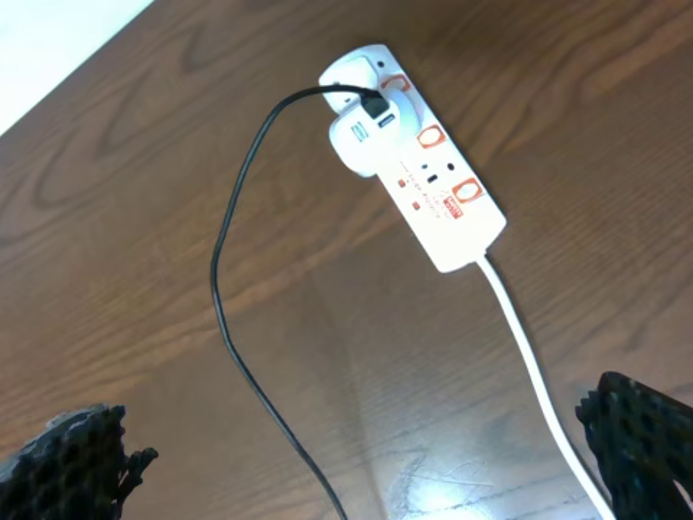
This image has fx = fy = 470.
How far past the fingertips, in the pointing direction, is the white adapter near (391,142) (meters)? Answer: approximately 0.292 m
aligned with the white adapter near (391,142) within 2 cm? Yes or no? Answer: no
